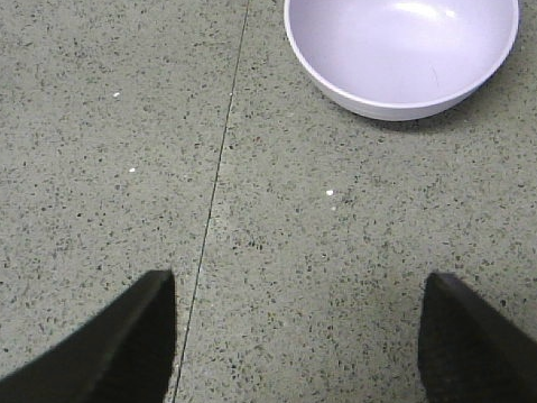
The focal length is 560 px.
Would the gripper have to move left or right to meet the bowl? Tell me briefly.
=> Right, no doubt.
How far is the bowl in front of your fingers, counting only the gripper's forward direction? Tell me briefly.
=> 290 millimetres forward.
